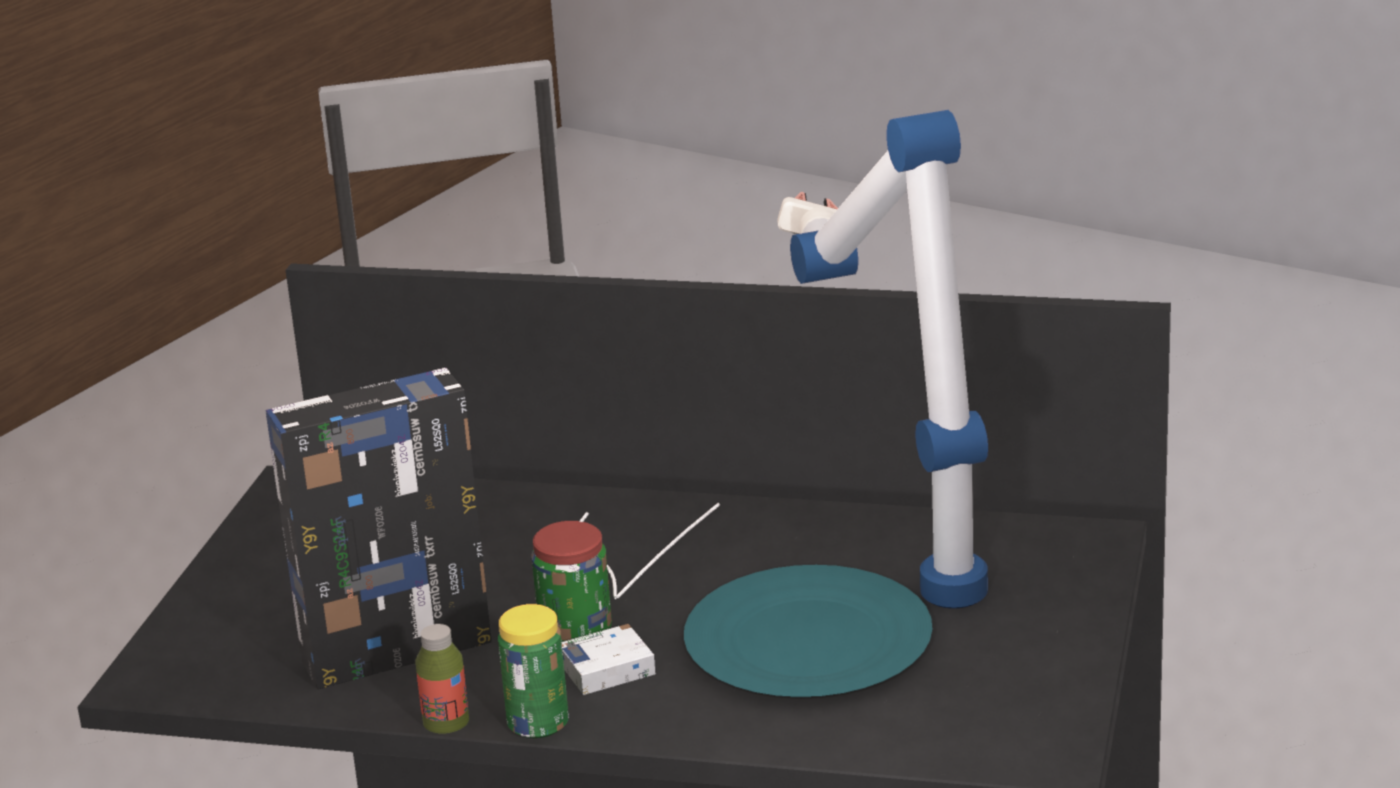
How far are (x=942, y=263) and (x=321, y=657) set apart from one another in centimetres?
76.6

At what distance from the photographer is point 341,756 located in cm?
435.3

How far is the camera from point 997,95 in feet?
20.021

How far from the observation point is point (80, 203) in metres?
5.522

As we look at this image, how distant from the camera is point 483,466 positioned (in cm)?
336.6

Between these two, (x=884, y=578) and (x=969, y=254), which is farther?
(x=969, y=254)

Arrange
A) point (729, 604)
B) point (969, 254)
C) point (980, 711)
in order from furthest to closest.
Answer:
point (969, 254), point (729, 604), point (980, 711)

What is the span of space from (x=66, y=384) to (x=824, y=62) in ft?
6.414

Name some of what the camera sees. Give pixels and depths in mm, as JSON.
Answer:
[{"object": "box", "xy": [379, 523], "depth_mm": 2736}, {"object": "bottle", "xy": [441, 681], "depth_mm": 2671}]

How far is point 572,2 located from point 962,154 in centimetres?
113.8

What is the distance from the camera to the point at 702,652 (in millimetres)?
2782

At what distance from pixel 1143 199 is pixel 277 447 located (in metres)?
3.644

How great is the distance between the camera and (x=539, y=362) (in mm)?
3278

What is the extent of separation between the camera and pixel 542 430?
3322 mm

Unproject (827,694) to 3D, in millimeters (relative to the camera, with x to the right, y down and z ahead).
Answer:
(130, 305, 2694)

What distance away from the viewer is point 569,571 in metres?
2.787

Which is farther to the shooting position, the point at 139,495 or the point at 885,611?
the point at 139,495

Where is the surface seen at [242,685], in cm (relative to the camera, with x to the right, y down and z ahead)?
(-48.4, 30.8, 280.2)
